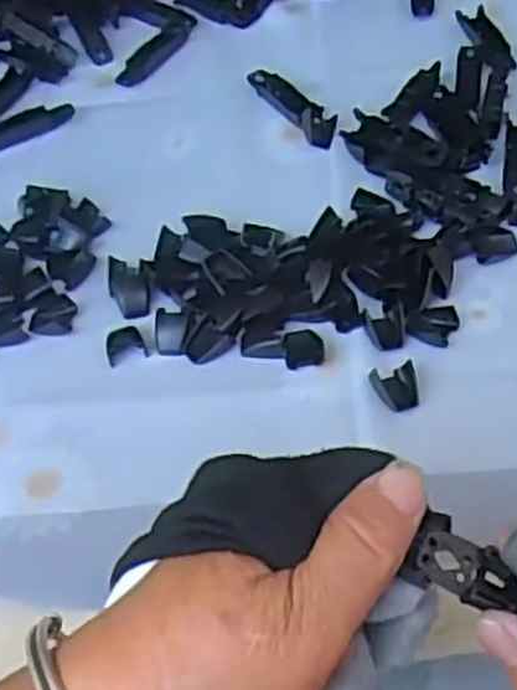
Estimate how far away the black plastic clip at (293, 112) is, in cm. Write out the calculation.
Edge pixels: (247, 76), (333, 137)
Actual size ≈ 6.4 cm
Size in pixels = √((333 - 247)² + (137 - 76)²) = 105 px
Focal length ≈ 920 px
Distance = focal length × actual size / size in pixels = 920 × 6.4 / 105 = 56.1 cm
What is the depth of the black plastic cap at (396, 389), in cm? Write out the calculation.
Edge pixels: (397, 367), (408, 410)
Actual size ≈ 2.0 cm
Size in pixels = √((408 - 397)² + (410 - 367)²) = 44 px
Distance = focal length × actual size / size in pixels = 920 × 2.0 / 44 = 41.8 cm
